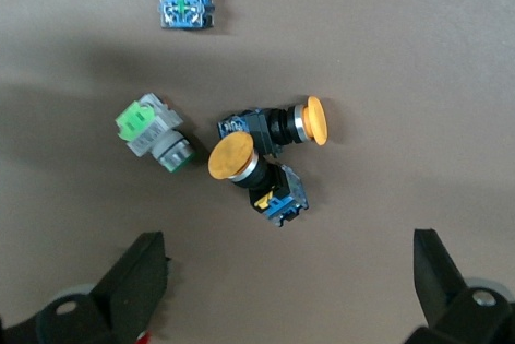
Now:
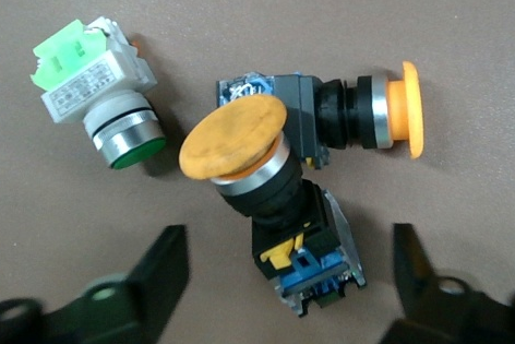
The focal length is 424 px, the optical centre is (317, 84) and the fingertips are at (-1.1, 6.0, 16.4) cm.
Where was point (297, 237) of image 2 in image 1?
[269, 193]
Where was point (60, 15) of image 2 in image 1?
[123, 97]
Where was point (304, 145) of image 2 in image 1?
[266, 147]
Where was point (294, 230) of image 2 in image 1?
[268, 190]
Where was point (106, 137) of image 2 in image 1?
[166, 159]
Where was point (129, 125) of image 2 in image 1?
[176, 150]
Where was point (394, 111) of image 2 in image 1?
[306, 124]
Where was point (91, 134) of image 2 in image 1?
[157, 158]
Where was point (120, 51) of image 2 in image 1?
[161, 112]
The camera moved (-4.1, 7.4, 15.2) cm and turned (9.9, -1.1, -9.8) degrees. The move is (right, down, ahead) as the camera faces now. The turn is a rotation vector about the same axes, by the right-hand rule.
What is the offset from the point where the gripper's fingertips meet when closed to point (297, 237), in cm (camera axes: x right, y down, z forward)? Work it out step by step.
Same point in image 1: (269, 193)
Lens distortion: small
Without the rotation = (269, 193) rotated by (-9.9, 1.1, 9.8) degrees = (249, 265)
Disparity in x = 249 - 297 = -48 px
Pixels from centre = 249 - 317 = -68 px
Depth = (focal length × move right - pixels from centre × move ahead) / disparity = (424 × (-4.1) - (-68) × 15.2) / (-48) = (-1738.4 - (-1033.6)) / (-48) = -704.8 / (-48) = 14.7 cm
Right of the camera = (x - centre x) × depth / focal length = (297 - 317) × 14.7 / 424 = -0.7 cm
Down from the camera = (y - centre y) × depth / focal length = (237 - 84) × 14.7 / 424 = 5.3 cm
Offset = (right, down, depth) - fingertips = (-0.7, 5.3, 14.7) - (-1.1, 6.0, 16.4) = (0.4, -0.7, -1.7) cm
Would closing now pinch that exact spot? yes
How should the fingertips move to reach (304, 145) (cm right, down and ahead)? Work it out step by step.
Same point in image 1: (266, 147)
Lens distortion: small
Without the rotation = (266, 147) rotated by (-9.9, 1.1, 9.8) degrees = (256, 215)
Disparity in y = 215 - 145 = 70 px
Pixels from centre = 215 - 84 = 131 px
Depth = (focal length × move down - pixels from centre × move ahead) / disparity = (424 × 7.4 - 131 × 15.2) / 70 = (3137.6 - 1991.2) / 70 = 1146.4 / 70 = 16.4 cm
Right of the camera = (x - centre x) × depth / focal length = (304 - 317) × 16.4 / 424 = -0.5 cm
Down from the camera = (y - centre y) × depth / focal length = (145 - 84) × 16.4 / 424 = 2.4 cm
Offset = (right, down, depth) - fingertips = (-0.5, 2.4, 16.4) - (-1.1, 6.0, 16.4) = (0.6, -3.6, 0.0) cm
Would closing now pinch that exact spot? no
